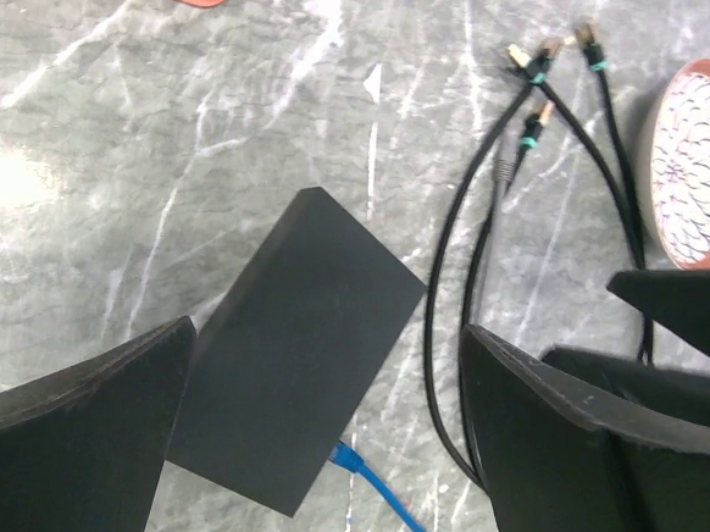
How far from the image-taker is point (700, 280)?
0.253 meters

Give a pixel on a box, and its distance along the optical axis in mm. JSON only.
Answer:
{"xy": [327, 347], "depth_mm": 268}

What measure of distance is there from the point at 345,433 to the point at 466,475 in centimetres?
12.6

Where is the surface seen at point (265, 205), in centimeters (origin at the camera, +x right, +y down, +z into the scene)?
(-5.1, -3.4, 27.0)

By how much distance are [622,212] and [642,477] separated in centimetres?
46.6

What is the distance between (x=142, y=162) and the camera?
234 mm

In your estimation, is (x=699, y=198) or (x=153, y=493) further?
(x=699, y=198)

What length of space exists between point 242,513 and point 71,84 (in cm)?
24.5

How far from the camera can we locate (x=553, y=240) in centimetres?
41.2

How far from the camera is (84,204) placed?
222mm

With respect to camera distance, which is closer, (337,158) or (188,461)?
(188,461)

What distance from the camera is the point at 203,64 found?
0.247m

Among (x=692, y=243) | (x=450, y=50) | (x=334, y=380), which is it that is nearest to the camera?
(x=334, y=380)

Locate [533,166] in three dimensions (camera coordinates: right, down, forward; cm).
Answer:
(14.5, -8.1, 39.2)

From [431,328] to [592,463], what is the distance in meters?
0.271

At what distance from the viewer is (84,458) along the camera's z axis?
0.285ft

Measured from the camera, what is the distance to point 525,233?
0.392 meters

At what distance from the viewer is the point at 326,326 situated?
0.267 metres
